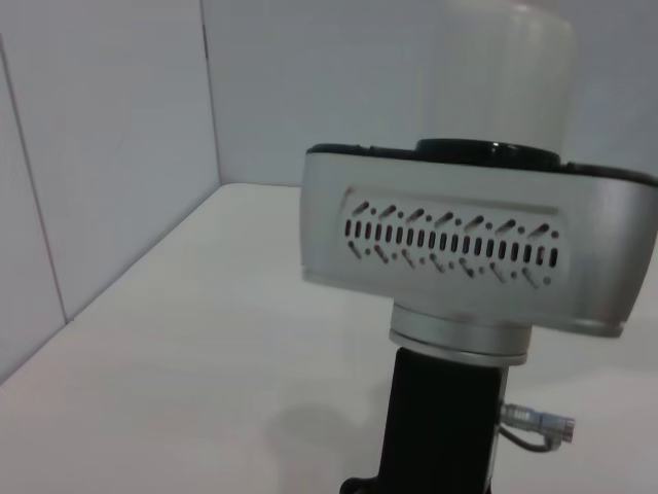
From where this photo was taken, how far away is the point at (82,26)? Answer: About 59.1 centimetres
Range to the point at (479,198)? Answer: About 22.8 centimetres
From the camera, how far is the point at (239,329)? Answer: About 59.5 centimetres
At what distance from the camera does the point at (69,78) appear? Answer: About 57.9 centimetres
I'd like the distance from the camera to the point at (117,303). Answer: About 64.1 centimetres
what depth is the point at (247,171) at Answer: About 93.1 centimetres
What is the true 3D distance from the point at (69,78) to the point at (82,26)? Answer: About 5.4 centimetres
